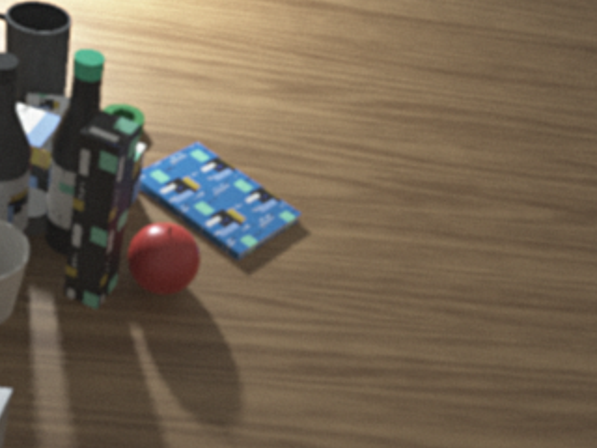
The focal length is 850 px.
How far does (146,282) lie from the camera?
0.88 m

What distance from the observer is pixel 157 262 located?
2.854 feet

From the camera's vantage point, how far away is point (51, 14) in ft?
3.66

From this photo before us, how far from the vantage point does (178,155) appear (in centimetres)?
109.6

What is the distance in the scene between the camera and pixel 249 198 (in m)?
1.07

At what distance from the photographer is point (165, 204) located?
40.47 inches
